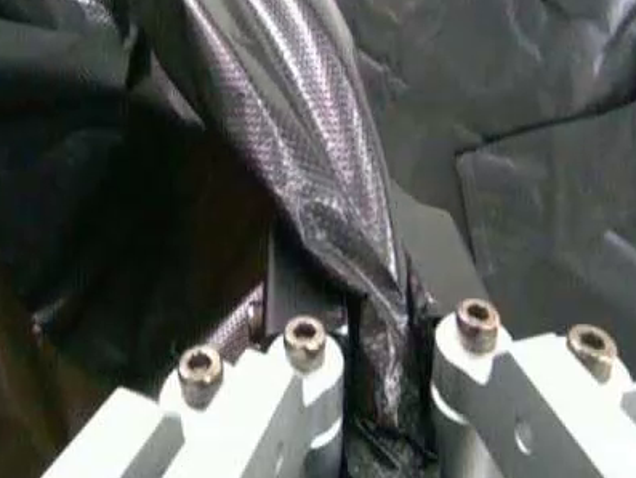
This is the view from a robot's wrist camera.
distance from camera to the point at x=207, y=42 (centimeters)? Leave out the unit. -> 10.6
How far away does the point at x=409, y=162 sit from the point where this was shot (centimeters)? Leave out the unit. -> 30.1
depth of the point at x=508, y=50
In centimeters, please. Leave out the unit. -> 28.0
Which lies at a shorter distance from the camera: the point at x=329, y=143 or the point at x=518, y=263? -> point at x=329, y=143
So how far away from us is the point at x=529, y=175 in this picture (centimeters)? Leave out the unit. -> 29.1
